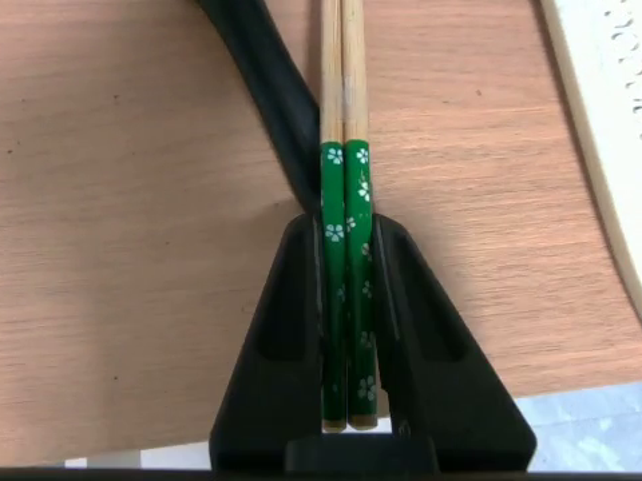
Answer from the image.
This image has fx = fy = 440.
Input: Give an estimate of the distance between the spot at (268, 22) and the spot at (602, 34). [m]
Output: 0.115m
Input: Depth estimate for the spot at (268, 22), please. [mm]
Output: 130mm
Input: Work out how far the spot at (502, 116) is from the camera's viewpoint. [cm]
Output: 15.3cm
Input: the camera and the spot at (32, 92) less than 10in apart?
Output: yes
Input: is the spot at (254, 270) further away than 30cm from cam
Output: no
